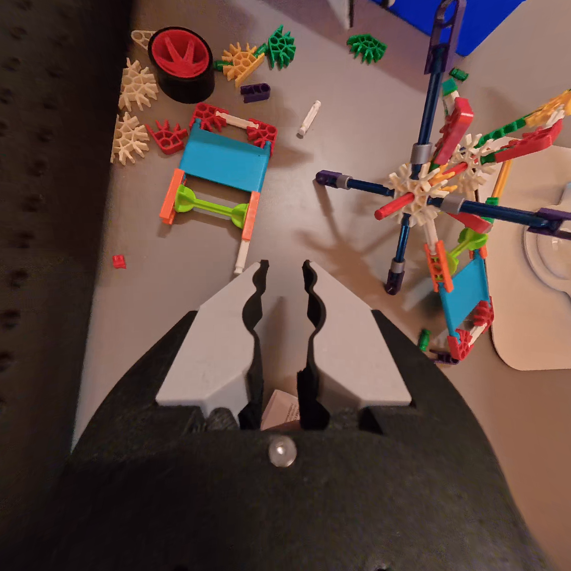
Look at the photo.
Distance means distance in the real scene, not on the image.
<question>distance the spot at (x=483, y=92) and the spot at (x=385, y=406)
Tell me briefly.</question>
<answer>About 13.7 inches, straight-line.</answer>
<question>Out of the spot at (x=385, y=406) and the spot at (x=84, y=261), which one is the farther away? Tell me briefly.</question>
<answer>It's the spot at (x=84, y=261).</answer>
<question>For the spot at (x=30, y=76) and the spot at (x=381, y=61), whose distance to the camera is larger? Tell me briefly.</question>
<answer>The spot at (x=381, y=61) sits farther back.</answer>
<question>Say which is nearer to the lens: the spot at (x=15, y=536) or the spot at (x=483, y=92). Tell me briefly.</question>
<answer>Pretty sure it's the spot at (x=15, y=536).</answer>
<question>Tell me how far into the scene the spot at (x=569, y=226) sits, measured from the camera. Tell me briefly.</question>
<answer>Depth: 8.7 inches.</answer>
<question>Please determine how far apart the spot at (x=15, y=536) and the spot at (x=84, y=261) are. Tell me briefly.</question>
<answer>Somewhere around 5.6 inches.</answer>
